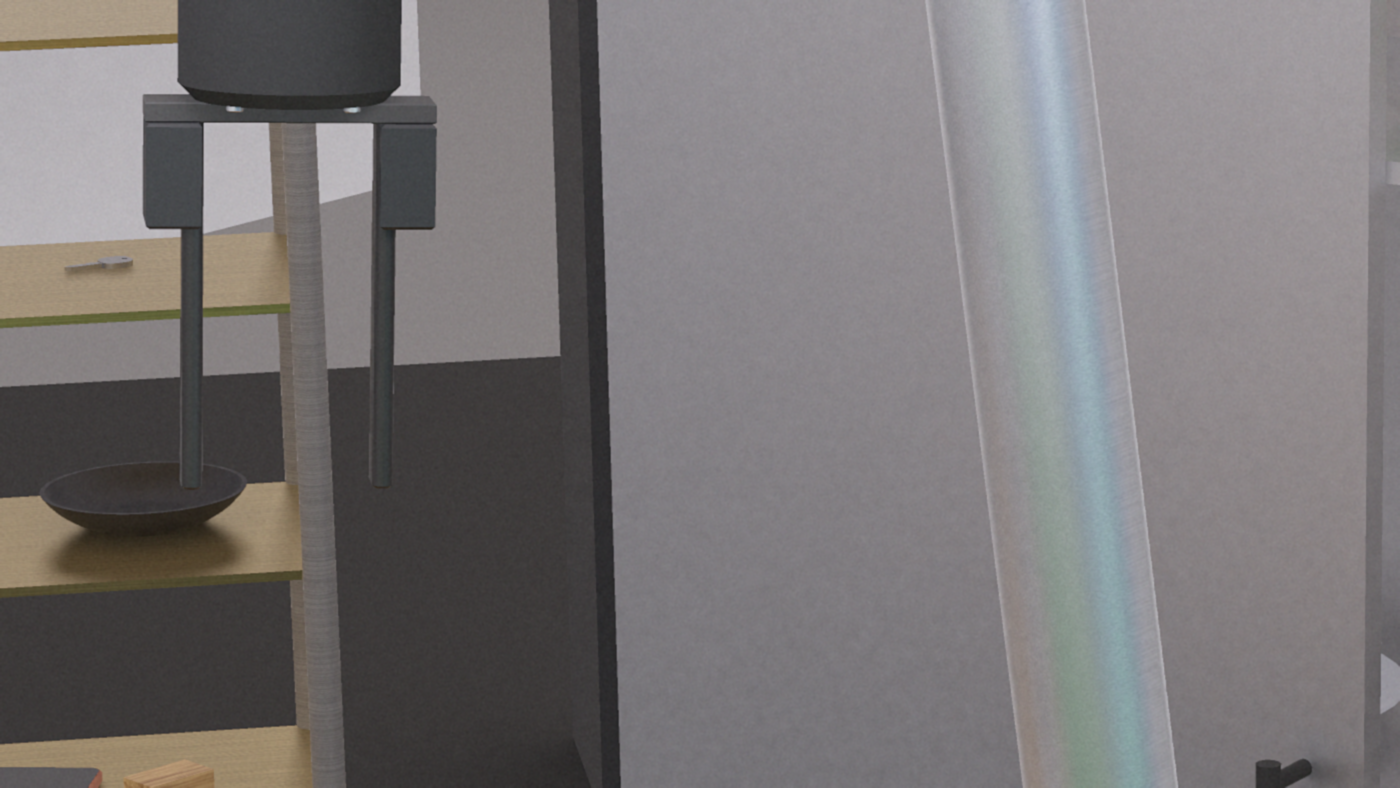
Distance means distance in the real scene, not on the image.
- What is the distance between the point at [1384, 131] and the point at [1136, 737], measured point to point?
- 0.73 meters
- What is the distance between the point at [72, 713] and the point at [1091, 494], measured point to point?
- 3.27 meters
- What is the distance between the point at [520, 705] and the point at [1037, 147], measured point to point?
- 3.22 meters
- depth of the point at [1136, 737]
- 1.28 meters
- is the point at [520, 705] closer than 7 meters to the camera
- Yes
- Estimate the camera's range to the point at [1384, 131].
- 1.96 meters
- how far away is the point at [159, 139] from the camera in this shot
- 1.38 meters
